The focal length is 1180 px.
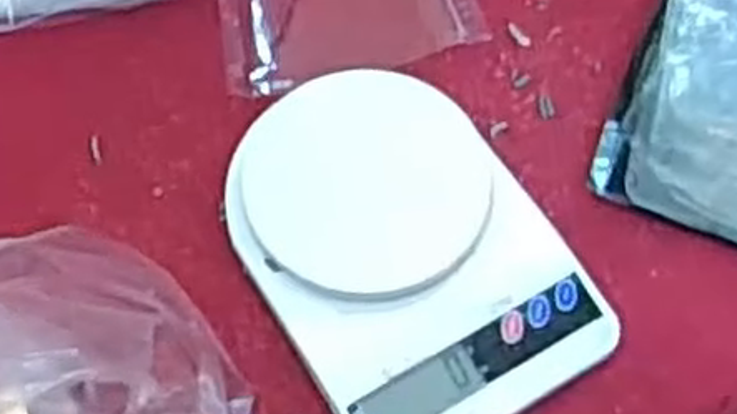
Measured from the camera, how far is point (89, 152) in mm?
586

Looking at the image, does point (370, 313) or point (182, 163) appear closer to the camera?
point (370, 313)

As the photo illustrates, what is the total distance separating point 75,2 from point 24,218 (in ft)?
0.39

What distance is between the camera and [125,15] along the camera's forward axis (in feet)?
2.03

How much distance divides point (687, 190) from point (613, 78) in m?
0.08

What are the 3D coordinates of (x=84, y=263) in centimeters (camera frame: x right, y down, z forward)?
(-11.8, 2.3, 48.5)

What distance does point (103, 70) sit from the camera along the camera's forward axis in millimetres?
607

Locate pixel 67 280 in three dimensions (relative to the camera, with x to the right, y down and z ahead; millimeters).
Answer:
(-123, 30, 482)

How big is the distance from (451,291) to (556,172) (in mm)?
87

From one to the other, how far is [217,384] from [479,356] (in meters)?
0.12

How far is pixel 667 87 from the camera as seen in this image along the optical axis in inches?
23.56

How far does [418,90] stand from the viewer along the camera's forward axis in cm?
56.4

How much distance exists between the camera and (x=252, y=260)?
54.0 cm

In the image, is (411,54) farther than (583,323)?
Yes

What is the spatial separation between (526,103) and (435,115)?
2.55 inches

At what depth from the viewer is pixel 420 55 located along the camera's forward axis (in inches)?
23.63

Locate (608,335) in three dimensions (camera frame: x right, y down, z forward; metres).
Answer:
(0.106, 0.057, 0.534)

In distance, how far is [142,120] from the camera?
0.59 meters

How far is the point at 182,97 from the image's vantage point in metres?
0.60

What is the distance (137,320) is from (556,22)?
278mm

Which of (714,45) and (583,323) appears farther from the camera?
(714,45)
